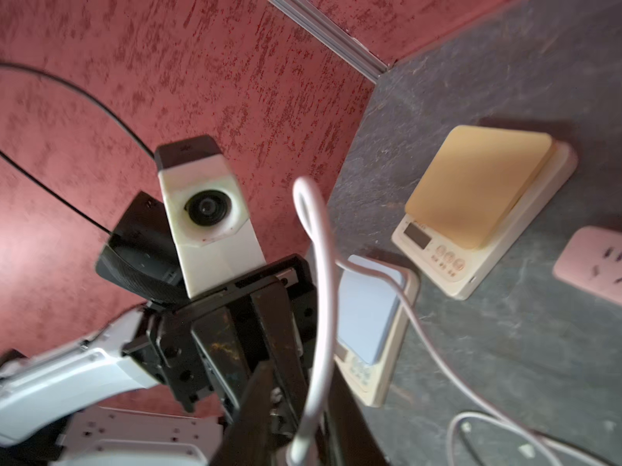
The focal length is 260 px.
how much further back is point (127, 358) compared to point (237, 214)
About 99 mm.

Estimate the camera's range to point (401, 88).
About 564 mm.

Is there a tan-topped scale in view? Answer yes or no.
Yes.

